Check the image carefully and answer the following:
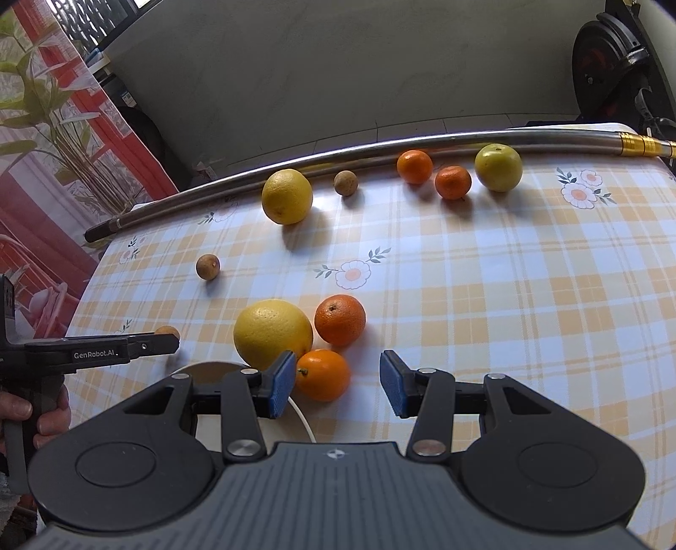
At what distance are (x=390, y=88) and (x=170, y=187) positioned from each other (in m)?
0.952

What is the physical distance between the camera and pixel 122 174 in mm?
772

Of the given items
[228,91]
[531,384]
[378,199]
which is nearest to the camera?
[531,384]

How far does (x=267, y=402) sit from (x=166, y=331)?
224mm

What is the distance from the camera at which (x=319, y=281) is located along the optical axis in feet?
0.926

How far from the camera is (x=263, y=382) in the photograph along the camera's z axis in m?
0.097

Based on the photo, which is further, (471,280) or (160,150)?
(160,150)

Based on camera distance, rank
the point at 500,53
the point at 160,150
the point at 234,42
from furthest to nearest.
the point at 160,150 → the point at 234,42 → the point at 500,53

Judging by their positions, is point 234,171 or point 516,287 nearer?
point 516,287

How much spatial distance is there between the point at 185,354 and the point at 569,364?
1.092 feet

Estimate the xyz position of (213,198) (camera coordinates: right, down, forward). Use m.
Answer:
(-0.177, -0.118, 0.424)

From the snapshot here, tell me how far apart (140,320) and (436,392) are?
37.9cm

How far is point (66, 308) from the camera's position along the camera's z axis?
0.649 m

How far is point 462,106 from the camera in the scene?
1136mm

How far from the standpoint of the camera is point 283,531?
36mm

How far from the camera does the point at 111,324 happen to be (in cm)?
36.2

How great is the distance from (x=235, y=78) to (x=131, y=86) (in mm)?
615

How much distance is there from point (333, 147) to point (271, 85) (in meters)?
0.406

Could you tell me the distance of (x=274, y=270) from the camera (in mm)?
310

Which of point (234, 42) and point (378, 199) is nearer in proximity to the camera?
point (378, 199)

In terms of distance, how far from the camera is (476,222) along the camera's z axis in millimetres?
261

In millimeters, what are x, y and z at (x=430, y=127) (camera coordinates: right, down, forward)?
(403, -649, 1194)

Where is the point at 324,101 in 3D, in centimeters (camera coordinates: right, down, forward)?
(-5.1, -78.1, 123.0)
